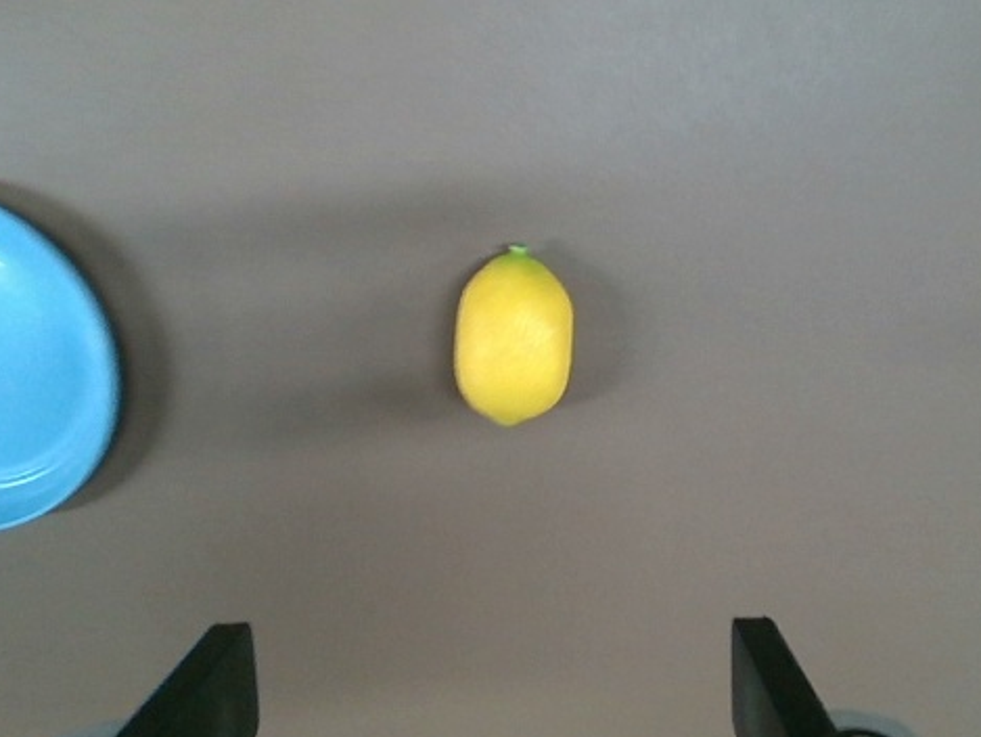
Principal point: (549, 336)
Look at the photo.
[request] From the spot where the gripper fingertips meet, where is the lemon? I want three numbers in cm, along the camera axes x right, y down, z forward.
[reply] (-0.7, -6.9, 23.8)
